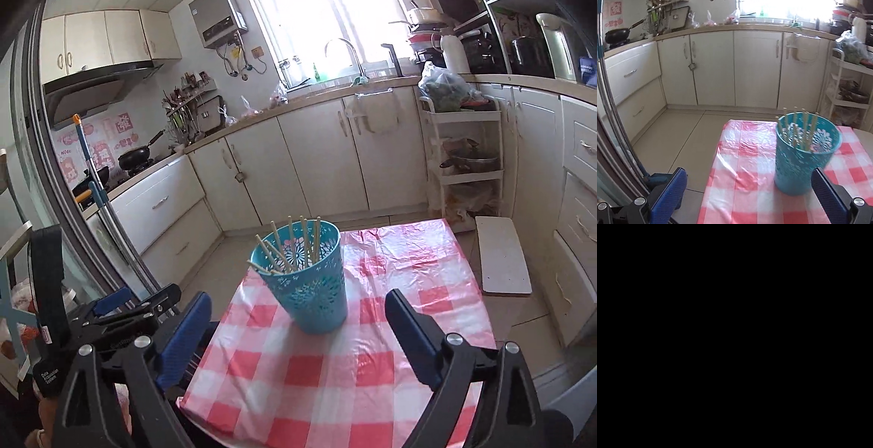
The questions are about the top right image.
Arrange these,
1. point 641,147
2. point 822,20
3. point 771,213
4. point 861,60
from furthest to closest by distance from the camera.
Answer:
point 822,20 → point 641,147 → point 861,60 → point 771,213

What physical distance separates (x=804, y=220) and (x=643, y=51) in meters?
1.405

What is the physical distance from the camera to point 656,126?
1.313 metres

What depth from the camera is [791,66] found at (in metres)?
1.106

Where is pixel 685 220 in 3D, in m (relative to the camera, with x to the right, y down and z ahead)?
(-0.263, 0.535, 0.608)

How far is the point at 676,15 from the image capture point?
4.544ft

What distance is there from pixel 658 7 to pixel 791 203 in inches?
80.43

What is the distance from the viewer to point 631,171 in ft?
1.106

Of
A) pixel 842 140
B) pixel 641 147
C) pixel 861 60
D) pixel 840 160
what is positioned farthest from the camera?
pixel 641 147

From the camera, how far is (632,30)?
1.349m

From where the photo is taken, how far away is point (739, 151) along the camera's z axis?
0.436 m

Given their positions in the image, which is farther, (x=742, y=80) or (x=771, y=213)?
(x=742, y=80)

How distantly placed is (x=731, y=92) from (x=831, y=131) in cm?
110.4

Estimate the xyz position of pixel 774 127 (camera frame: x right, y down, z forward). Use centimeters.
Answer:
(14.0, 5.3, 53.1)

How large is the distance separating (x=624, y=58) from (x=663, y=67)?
1.579 feet

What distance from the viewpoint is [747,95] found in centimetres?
132.1

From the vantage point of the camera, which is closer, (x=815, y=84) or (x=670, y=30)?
(x=815, y=84)

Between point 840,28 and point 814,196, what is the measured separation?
157.8 cm

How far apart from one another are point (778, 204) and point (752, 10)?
69.42 inches

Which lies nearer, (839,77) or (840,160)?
(840,160)

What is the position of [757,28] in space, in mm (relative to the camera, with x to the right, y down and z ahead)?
(152, -622, 1022)

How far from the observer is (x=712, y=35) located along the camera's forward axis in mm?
1103

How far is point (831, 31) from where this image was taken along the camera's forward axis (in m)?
1.216
